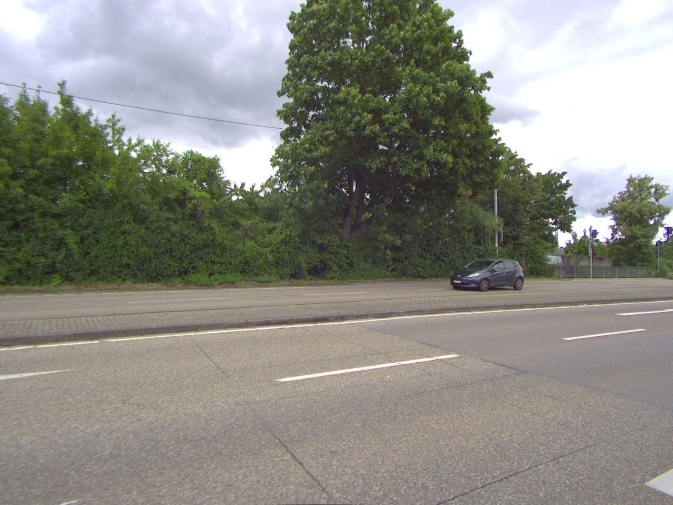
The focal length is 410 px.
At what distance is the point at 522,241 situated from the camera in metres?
30.9

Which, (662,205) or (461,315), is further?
(662,205)

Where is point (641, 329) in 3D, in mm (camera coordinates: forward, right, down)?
(8975, 6420, 1559)

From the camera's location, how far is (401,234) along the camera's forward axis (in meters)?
24.3

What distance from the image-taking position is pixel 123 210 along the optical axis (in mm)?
16146

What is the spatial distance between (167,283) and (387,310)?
10222mm

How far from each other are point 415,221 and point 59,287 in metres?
18.3

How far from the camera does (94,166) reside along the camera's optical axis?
51.0 feet

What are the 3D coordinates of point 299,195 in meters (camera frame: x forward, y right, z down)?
(20.84, -1.88, -2.76)

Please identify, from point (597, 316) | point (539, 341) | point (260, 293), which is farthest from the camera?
point (260, 293)

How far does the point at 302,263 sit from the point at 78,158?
1087 cm

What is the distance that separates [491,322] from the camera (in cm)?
941

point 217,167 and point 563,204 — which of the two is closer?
point 217,167

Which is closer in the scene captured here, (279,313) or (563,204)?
(279,313)

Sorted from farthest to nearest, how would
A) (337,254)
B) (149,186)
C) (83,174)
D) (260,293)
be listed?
(337,254)
(149,186)
(83,174)
(260,293)

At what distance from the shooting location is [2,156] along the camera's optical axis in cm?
1436

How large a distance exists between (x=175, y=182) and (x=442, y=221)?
17.2 metres

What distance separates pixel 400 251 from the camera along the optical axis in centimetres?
2511

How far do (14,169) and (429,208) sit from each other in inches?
833

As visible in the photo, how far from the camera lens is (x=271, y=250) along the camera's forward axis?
19.9m

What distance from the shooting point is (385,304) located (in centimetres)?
1118

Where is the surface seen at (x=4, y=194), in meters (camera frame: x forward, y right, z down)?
(13.86, -11.44, -1.91)

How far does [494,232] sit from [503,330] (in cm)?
2293
